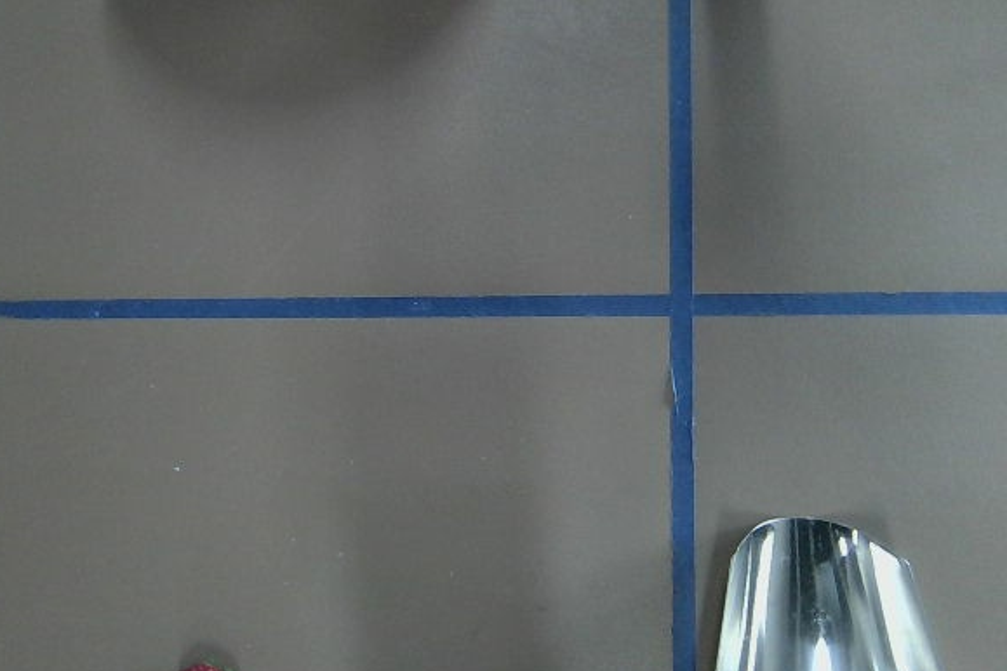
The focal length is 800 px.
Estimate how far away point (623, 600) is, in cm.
36.3
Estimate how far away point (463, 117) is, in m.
0.390
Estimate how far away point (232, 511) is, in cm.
39.2
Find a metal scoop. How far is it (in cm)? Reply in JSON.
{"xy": [826, 666], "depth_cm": 33.3}
